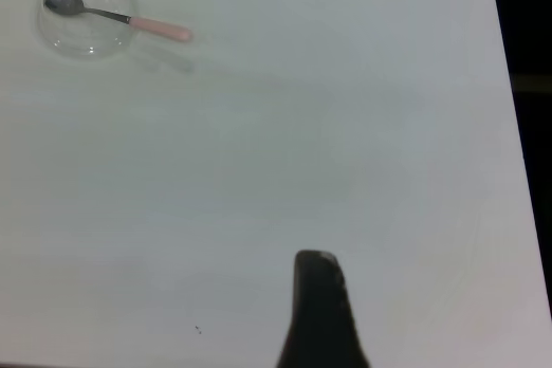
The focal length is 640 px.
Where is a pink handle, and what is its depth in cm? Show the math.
Pixel: (175, 32)
Edges: (129, 21), (191, 36)
Size in the image = √((191 - 129)² + (36 - 21)²) = 64 px
True size ≈ 5.6 cm
Distance = focal length × true size / size in the image = 640 × 5.6 / 64 = 56.0 cm
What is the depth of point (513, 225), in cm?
48.9
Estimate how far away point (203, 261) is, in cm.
46.4
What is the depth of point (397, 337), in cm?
44.6
